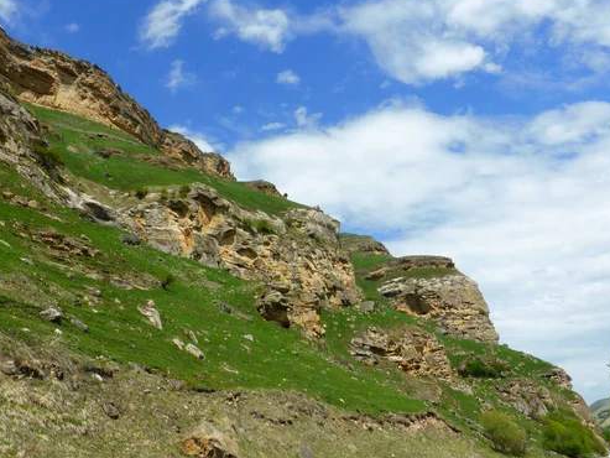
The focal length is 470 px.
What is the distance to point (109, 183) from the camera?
76520 millimetres

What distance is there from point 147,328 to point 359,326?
47848mm

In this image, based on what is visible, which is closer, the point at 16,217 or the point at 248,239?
the point at 16,217

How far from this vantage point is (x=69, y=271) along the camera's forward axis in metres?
35.4

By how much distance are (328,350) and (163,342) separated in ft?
110

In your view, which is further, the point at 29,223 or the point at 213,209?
the point at 213,209

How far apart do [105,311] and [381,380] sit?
136ft

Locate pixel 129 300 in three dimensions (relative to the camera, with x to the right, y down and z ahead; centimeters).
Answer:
(-1407, 570, 3705)

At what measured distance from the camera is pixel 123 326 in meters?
31.6

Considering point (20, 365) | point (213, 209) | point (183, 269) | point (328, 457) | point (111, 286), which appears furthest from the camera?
point (213, 209)

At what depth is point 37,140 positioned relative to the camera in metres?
60.2

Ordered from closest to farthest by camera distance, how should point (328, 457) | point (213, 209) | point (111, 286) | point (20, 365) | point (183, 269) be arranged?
point (20, 365) < point (328, 457) < point (111, 286) < point (183, 269) < point (213, 209)

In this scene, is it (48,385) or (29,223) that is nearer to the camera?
(48,385)

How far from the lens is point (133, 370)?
84.2ft

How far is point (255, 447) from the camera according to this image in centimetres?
2693

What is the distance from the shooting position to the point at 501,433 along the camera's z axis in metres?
63.8

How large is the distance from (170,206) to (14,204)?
29.3m

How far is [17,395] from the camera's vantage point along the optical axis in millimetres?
17700

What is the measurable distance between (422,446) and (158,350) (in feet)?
92.0

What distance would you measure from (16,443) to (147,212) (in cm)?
5386

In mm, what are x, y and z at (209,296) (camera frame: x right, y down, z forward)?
(-11007, 7777, 53783)

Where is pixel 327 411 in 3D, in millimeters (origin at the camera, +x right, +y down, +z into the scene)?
(1721, 14412, 37447)

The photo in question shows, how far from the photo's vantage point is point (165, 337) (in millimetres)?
34480
